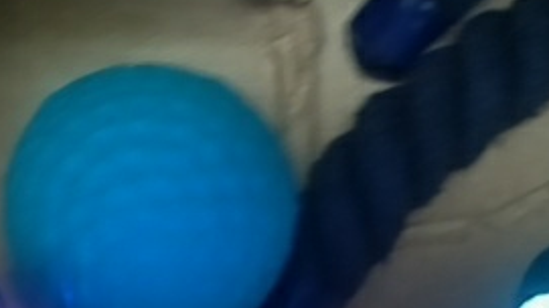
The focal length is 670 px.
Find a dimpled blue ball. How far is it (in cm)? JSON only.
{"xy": [152, 199], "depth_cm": 7.9}
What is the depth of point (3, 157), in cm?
11.7
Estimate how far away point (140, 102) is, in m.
0.081
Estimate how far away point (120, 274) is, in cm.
8.0
